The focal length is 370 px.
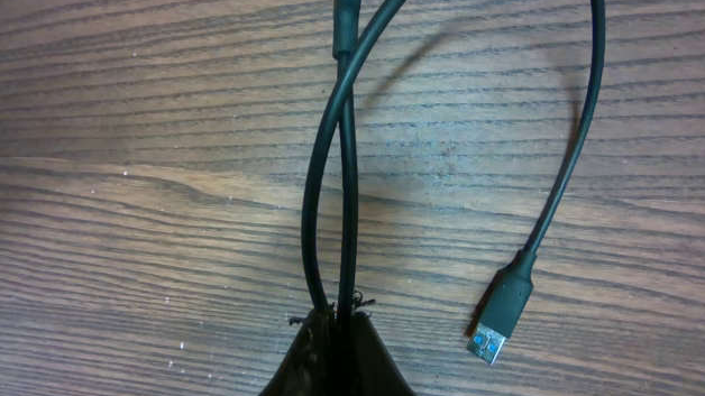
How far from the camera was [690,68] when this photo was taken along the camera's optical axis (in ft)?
0.507

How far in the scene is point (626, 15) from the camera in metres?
0.157

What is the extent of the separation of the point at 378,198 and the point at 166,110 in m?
0.110

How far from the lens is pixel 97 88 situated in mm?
175

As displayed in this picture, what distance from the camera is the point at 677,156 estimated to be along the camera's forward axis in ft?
0.508

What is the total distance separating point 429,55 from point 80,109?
0.171m

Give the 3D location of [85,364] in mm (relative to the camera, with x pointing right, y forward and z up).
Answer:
(-131, 175, -81)

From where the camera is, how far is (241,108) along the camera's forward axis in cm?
17.0

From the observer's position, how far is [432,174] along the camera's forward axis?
0.534ft

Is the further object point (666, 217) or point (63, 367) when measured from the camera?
point (63, 367)

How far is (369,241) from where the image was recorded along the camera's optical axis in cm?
16.5

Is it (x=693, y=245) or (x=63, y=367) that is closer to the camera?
(x=693, y=245)

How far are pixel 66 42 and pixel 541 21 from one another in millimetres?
226

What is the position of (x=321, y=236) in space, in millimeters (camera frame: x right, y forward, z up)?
(-14, 166, -17)

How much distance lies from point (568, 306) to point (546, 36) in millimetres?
118

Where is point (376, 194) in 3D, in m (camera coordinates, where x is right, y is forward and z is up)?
(0.011, 0.165, 0.002)

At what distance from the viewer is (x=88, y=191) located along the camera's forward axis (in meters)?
0.175

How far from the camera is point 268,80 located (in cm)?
16.9

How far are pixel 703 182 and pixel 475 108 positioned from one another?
9.9 cm

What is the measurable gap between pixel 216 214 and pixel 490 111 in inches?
5.26
